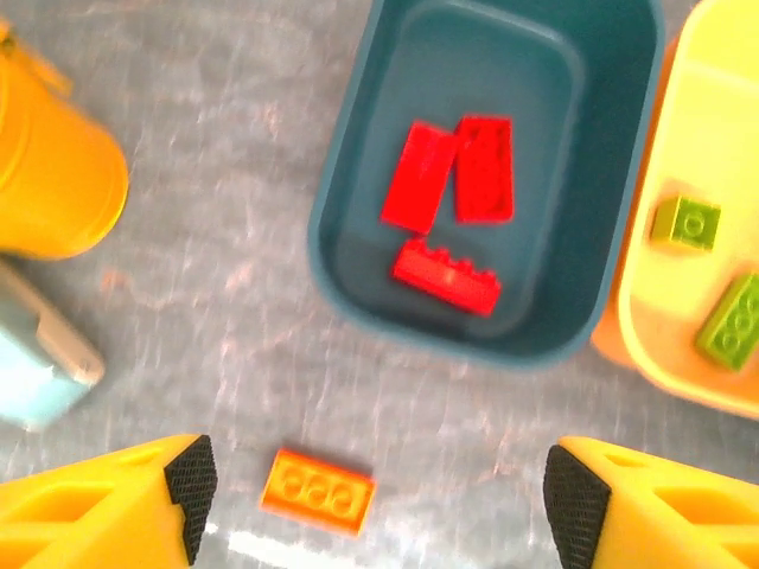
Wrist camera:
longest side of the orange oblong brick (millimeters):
65
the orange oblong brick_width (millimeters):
36
